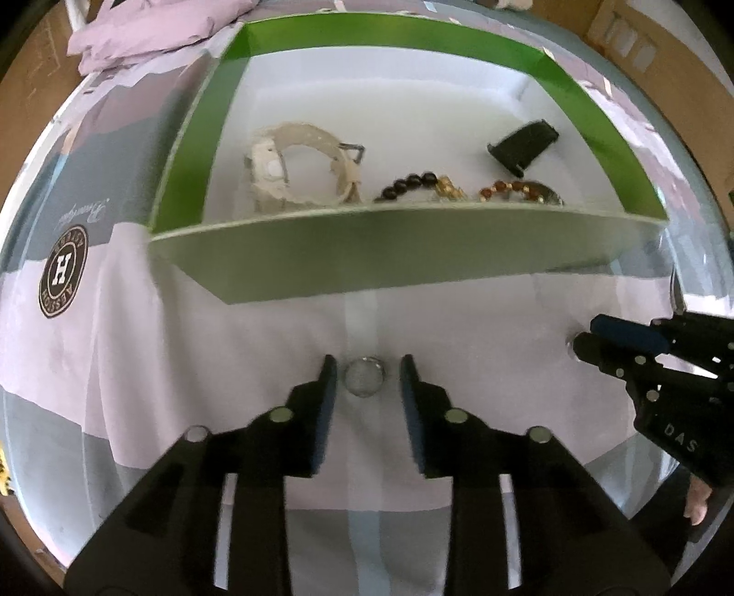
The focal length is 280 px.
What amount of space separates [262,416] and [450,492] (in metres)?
0.102

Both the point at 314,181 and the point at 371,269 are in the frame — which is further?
the point at 314,181

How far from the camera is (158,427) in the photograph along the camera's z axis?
0.100 metres

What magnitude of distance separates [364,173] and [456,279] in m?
0.085

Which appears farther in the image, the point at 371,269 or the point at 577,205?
the point at 577,205

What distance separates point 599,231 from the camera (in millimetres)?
103

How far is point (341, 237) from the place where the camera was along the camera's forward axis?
8.7 cm

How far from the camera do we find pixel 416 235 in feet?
0.303

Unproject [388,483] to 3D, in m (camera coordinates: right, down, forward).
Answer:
(0.010, 0.091, 0.112)

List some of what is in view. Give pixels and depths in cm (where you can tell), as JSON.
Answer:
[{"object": "small silver ring", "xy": [364, 376]}, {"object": "bedsheet", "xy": [138, 367], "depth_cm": 10.3}]

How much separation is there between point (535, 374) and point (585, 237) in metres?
0.079

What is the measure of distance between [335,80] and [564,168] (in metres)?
0.220

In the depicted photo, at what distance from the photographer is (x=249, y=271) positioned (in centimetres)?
10.1

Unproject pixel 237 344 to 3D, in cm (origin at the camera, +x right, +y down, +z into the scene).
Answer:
(-6.4, 2.6, 12.8)

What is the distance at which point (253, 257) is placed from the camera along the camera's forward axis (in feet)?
0.298

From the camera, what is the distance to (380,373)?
12.9 cm

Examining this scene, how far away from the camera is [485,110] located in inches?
8.01

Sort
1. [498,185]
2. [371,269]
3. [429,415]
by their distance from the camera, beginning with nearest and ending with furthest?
[429,415]
[371,269]
[498,185]
